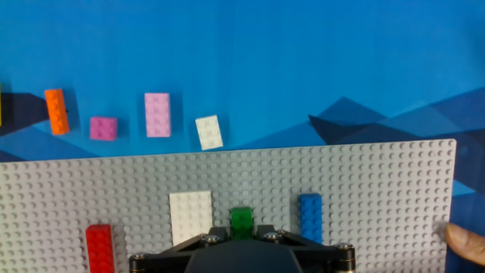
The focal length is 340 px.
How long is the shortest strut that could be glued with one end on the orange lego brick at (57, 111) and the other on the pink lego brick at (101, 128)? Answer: 0.7 in.
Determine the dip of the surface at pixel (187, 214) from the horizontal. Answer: 2°.
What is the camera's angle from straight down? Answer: 12°.
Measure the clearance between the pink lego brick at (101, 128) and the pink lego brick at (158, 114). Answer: 0.9 in.
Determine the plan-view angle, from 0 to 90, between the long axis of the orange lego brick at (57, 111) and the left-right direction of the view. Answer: 85°.
